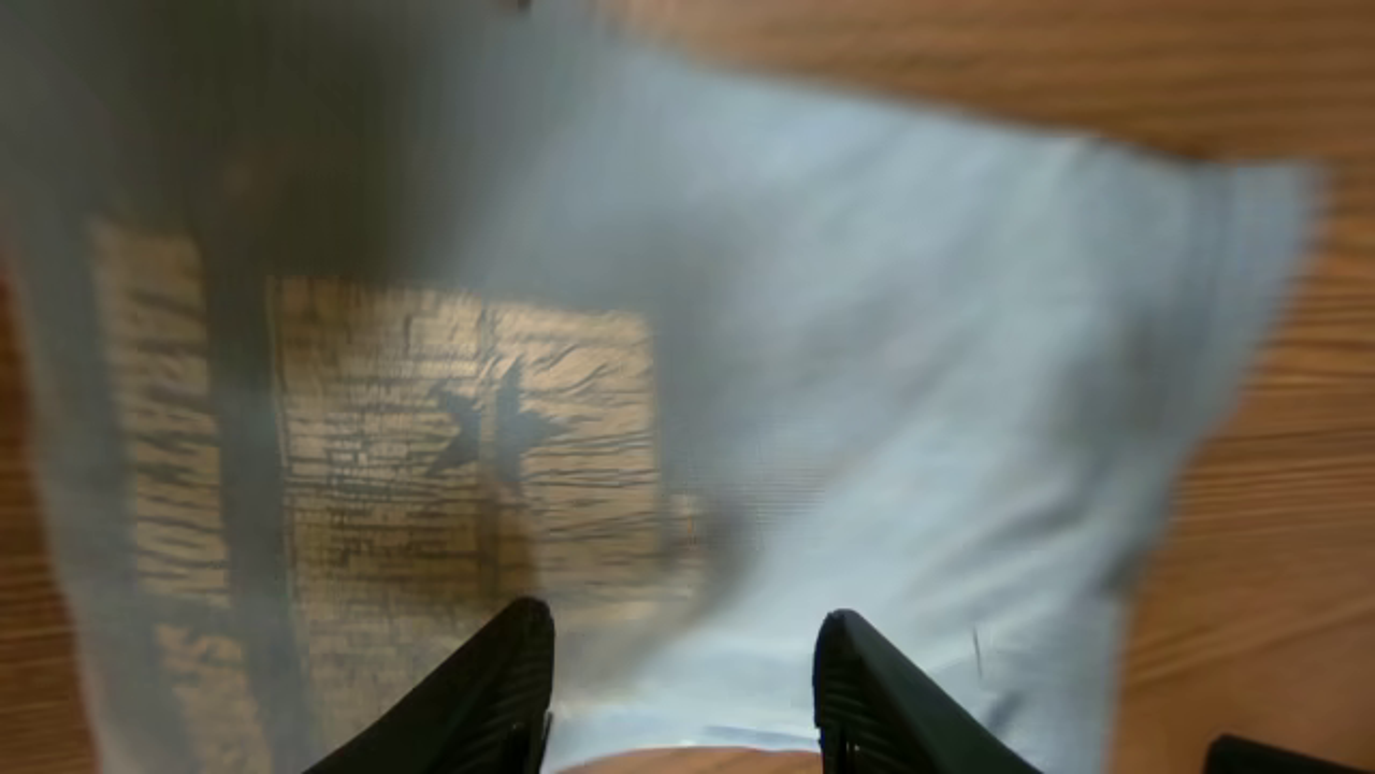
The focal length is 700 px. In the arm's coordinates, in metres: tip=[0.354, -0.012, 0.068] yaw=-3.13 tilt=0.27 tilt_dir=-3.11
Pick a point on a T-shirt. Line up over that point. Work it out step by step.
T-shirt: at (561, 314)
Going straight down, the gripper lands at: (598, 395)
Offset right in the picture ≈ -0.007 m
Offset up in the picture ≈ 0.020 m
Picture right, in the arm's axes = (cos(yaw), sin(yaw)) = (cos(-3.13), sin(-3.13)) = (-1.000, -0.012)
Picture up, in the arm's axes = (-sin(yaw), cos(yaw)) = (0.012, -1.000)
Move = offset right × picture right + offset up × picture up = -0.007 × (-1.000, -0.012) + 0.020 × (0.012, -1.000) = (0.007, -0.020) m
New position = tip + move = (0.354, -0.012) + (0.007, -0.020) = (0.361, -0.032) m
Distance to move = √(0.007² + (-0.020)²) = 0.021 m
Lined up to begin with (within 0.02 m)? 0.021 ≥ 0.02, so no
